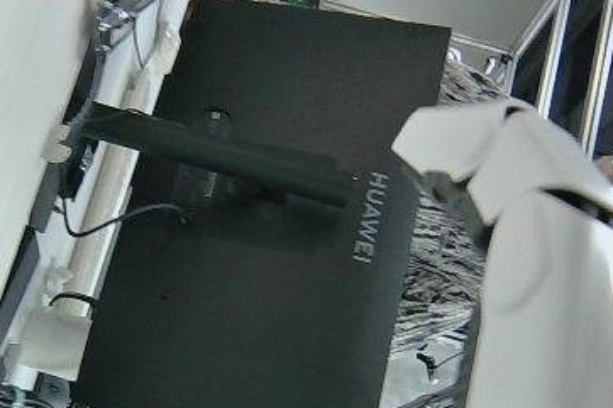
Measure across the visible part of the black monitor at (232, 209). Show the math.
Real size ≈ 31.1 cm
Edge pixels: (132, 185), (406, 251)
Size in pixels = √((406 − 132)² + (251 − 185)²) = 282 px
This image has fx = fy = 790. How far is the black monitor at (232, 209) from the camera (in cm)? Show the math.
Depth = focal length × real size ÷ size in pixels = 790 × 31.1 ÷ 282 = 87.1 cm
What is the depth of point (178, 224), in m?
0.86
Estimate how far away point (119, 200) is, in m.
1.16
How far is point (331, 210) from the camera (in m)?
0.85
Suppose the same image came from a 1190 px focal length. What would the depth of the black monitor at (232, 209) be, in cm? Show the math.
Depth = focal length × real size ÷ size in pixels = 1190 × 31.1 ÷ 282 = 131.2 cm
